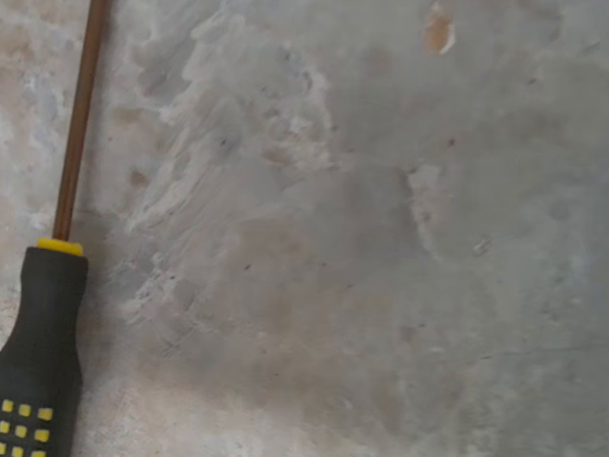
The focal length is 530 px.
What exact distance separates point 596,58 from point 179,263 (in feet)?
0.397

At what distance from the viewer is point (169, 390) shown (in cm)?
15.1

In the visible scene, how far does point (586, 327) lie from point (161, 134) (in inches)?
4.97

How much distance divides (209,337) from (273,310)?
0.020 metres

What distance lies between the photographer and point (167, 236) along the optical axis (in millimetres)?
154

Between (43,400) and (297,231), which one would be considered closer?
(43,400)

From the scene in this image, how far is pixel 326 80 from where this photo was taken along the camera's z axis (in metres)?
0.164

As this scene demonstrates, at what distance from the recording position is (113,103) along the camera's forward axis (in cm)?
15.5

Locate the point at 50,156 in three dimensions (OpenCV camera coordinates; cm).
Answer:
(-7.7, -2.1, 15.2)

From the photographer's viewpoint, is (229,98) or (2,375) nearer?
(2,375)

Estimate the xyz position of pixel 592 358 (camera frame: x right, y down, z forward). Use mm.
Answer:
(73, 34, 165)

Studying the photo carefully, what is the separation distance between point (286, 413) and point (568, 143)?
0.101m

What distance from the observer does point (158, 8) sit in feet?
0.522

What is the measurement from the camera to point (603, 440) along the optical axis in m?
0.163

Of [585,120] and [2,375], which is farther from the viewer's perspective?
[585,120]

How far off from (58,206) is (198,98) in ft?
0.167

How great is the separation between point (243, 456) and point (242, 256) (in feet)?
0.182

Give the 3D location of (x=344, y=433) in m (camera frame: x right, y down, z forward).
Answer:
(0.011, 0.056, 0.156)

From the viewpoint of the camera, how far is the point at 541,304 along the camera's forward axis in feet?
0.541

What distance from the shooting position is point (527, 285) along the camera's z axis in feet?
0.541

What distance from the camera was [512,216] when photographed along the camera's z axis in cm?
16.6
